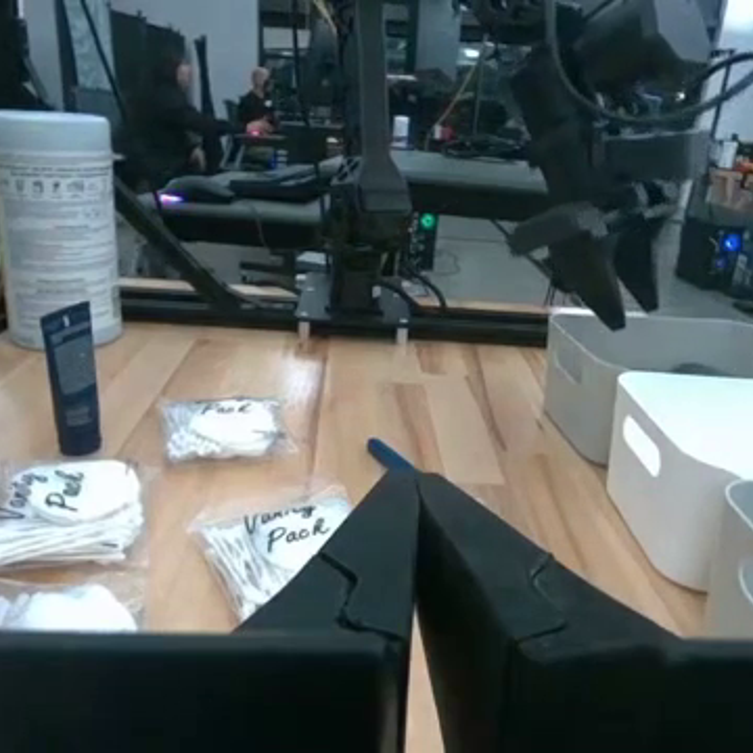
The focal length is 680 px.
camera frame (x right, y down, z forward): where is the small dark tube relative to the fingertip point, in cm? (-19.9, -4.9, 32.9)
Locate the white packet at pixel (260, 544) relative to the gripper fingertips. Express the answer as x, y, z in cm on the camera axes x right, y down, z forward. (-6.2, 6.7, 24.4)
